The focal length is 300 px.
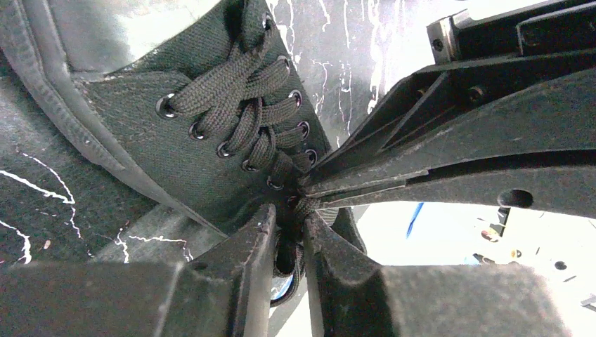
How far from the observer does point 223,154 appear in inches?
4.98

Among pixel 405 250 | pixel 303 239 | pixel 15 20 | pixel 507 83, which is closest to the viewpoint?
pixel 15 20

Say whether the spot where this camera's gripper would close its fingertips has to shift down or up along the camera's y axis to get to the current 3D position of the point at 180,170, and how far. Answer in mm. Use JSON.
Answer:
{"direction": "up", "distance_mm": 18}

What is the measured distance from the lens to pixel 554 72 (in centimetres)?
9.1

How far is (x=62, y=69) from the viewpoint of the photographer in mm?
79

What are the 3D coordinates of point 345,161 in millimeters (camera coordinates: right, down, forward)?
(23, -5, 132)

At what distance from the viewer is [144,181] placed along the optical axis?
0.115 metres

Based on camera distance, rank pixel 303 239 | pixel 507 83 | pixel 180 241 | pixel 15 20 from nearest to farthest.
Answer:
pixel 15 20 → pixel 507 83 → pixel 303 239 → pixel 180 241

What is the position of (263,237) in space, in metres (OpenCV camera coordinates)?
(-0.009, 0.022, 0.100)

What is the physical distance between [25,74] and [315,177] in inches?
3.98

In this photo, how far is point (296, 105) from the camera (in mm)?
134

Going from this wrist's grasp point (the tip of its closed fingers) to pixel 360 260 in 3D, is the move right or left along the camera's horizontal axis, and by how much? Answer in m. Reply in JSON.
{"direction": "right", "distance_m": 0.020}

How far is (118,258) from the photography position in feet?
0.475

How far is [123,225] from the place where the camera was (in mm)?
141

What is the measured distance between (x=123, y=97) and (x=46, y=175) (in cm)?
5.1

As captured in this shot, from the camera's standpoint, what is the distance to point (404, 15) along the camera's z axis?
12.80 inches

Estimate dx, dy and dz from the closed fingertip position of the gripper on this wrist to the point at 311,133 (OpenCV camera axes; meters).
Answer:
(0.011, -0.037, 0.001)

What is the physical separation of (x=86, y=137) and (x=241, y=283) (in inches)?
2.85

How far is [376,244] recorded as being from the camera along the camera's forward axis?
1.905 ft

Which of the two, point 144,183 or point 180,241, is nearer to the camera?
point 144,183

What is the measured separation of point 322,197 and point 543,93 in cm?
8.4

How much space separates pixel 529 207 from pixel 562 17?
58 millimetres

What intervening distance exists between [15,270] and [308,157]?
0.414 ft

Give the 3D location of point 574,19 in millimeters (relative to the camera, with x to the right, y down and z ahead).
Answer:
(81, -44, 86)

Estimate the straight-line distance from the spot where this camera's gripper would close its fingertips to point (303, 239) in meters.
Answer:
0.018

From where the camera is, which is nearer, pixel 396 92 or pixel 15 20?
pixel 15 20

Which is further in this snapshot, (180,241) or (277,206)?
(180,241)
